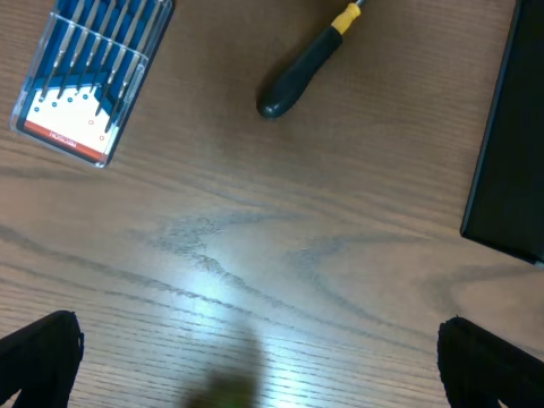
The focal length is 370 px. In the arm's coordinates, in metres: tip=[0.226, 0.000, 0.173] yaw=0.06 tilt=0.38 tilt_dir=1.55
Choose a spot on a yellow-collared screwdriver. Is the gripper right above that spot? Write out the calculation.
Yellow-collared screwdriver: at (283, 94)
Where the gripper would land: (252, 230)
Offset right in the image: about 0.021 m
Offset up in the image: about 0.097 m
Image right, in the arm's axes = (cos(yaw), sin(yaw)) = (cos(0.06), sin(0.06)) = (0.998, 0.060)
Image up, in the arm's axes = (-sin(yaw), cos(yaw)) = (-0.060, 0.998)
Move = offset right * image right + offset up * image up = 0.021 * (0.998, 0.060) + 0.097 * (-0.060, 0.998) = (0.015, 0.098) m
Target = tip + move = (0.226, 0.000) + (0.015, 0.098) = (0.241, 0.098) m
Length of the move = sqrt(0.015^2 + 0.098^2) = 0.099 m
Lined up (within 0.02 m)? 0.099 >= 0.02, so no
